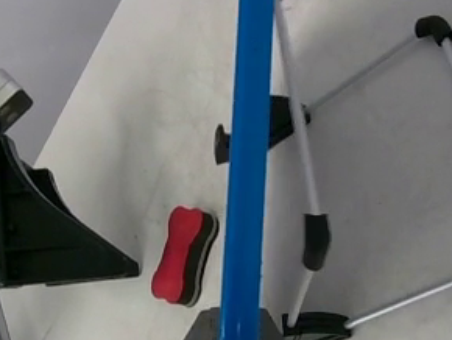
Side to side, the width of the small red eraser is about 33 mm.
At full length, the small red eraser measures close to 71 mm.
